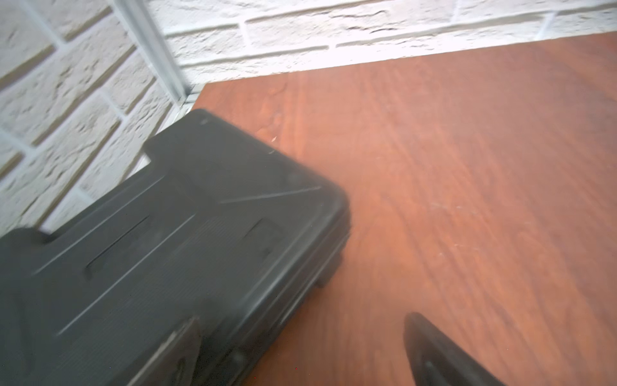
- in-plane offset from the gripper's centerline to the black plastic case @ x=213, y=239: 56 mm to the left and 7 mm up
- axial distance tip to the black plastic case @ x=213, y=239: 46 mm
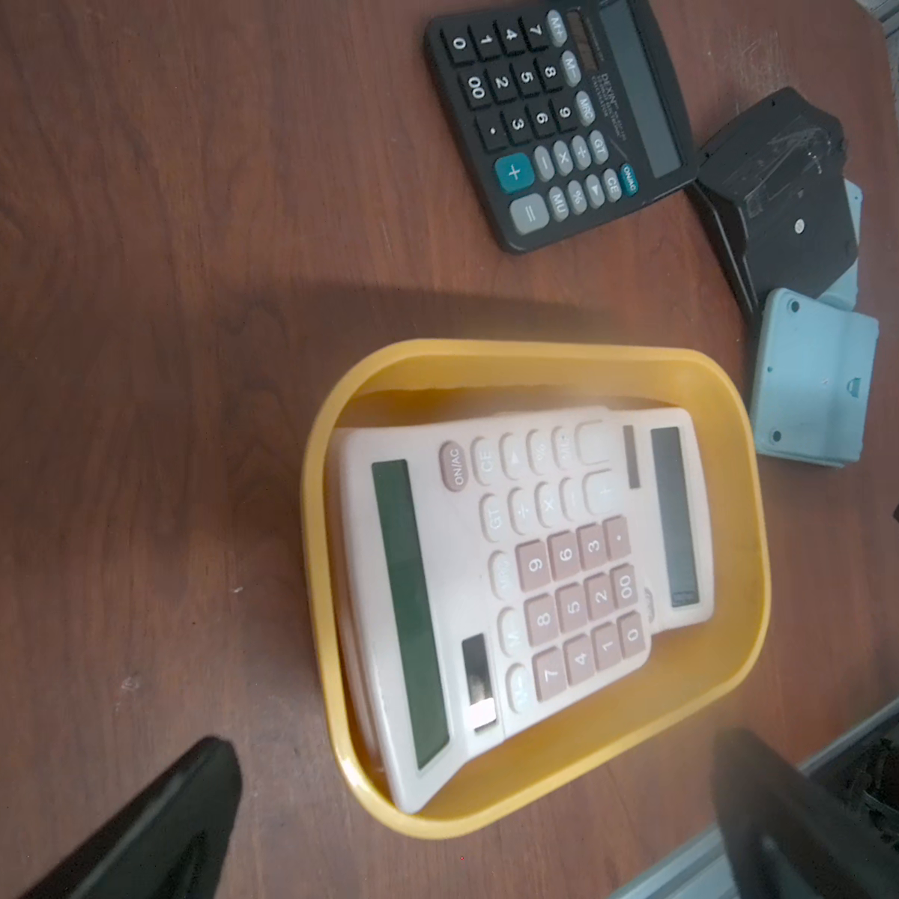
- in-plane offset from the gripper's centerline to the black calculator: 47 mm to the right and 131 mm up
- axial distance tip to the black calculator: 278 mm
